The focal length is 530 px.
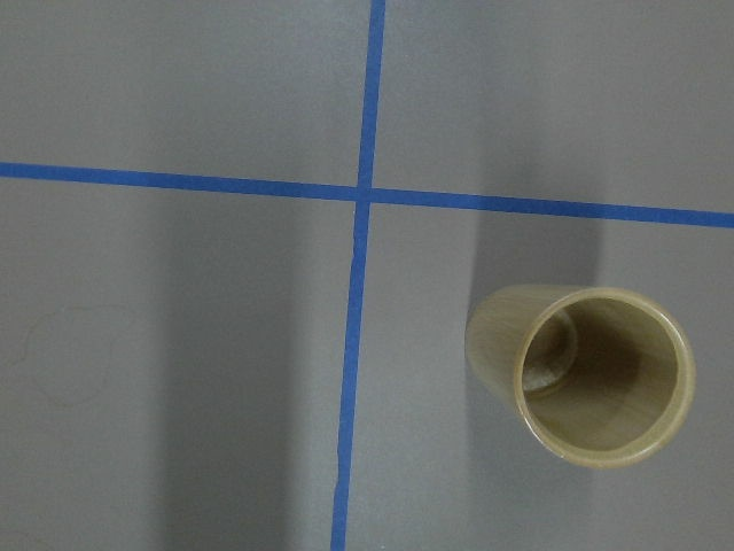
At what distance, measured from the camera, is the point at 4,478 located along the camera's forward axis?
1.231ft

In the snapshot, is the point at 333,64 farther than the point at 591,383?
Yes

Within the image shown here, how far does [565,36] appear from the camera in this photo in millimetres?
363

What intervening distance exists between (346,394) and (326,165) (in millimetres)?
160

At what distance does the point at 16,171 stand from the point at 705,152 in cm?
47.7

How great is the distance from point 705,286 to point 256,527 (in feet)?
1.171

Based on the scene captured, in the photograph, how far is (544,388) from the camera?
1.193 ft

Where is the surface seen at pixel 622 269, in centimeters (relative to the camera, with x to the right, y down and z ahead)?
(17.6, -0.3, 36.8)

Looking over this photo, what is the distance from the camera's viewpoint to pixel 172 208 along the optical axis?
368 millimetres

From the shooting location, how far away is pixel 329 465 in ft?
1.225

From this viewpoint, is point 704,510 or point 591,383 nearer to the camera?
point 591,383

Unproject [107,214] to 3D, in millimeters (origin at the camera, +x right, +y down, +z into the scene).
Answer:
(-182, -42, 369)

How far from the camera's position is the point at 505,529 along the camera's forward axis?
374 millimetres

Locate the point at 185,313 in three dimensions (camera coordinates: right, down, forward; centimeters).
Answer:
(-12.8, 2.8, 37.1)

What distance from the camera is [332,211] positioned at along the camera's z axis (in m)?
0.368

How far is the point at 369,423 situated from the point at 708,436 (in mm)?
237

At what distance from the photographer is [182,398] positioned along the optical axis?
0.373 meters

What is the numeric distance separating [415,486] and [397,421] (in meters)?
0.047

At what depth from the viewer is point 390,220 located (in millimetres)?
368

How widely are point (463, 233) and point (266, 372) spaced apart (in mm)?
168

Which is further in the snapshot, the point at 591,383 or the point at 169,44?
the point at 169,44
